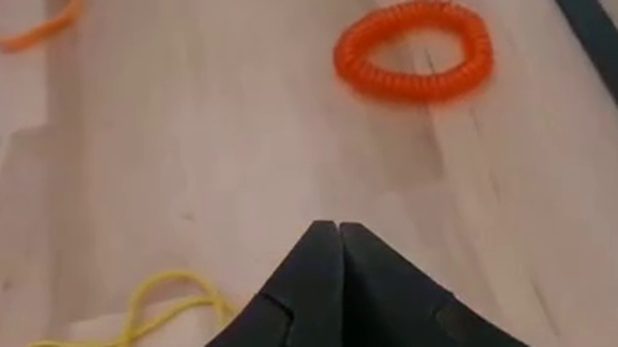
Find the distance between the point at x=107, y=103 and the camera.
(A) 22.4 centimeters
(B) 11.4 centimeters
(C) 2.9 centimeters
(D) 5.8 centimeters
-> A
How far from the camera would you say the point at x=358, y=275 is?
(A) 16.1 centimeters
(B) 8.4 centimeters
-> B
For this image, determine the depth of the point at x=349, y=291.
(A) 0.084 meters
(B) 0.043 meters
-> A
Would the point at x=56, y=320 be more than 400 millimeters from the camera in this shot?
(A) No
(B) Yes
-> A
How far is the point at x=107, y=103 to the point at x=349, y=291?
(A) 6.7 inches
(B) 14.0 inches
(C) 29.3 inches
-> A
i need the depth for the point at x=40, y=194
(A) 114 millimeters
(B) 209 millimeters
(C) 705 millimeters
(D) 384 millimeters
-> B
